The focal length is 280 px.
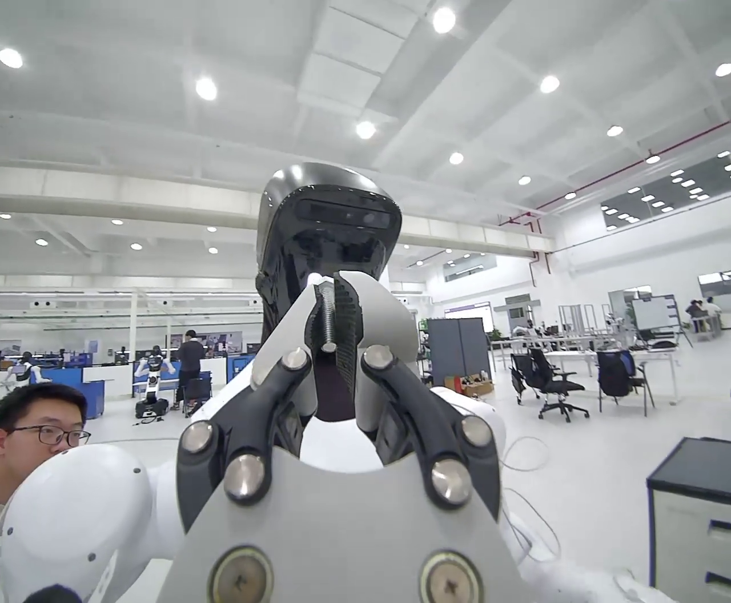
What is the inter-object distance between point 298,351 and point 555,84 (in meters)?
4.711

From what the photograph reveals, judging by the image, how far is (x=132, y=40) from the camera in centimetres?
243.8

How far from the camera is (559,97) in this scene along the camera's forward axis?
3277 mm

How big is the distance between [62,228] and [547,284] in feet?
30.189

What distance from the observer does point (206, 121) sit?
340.8 cm

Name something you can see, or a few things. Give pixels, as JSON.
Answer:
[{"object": "slim threaded bolt", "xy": [328, 320]}]

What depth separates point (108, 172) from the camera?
3.769 m

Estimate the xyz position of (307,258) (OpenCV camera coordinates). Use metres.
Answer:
(-0.046, -0.035, 0.292)

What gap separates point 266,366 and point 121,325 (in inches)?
273.32

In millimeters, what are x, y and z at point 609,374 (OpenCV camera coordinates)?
(2972, 944, 2911)

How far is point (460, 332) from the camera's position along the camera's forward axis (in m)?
3.832

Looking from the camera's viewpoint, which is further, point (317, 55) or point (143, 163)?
point (143, 163)

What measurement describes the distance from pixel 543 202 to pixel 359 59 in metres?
4.846

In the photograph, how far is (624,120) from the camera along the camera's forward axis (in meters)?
3.561

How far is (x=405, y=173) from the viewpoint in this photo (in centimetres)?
456.6

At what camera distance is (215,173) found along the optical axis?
164.39 inches

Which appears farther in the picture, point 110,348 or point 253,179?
point 110,348

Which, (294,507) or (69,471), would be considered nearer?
(294,507)
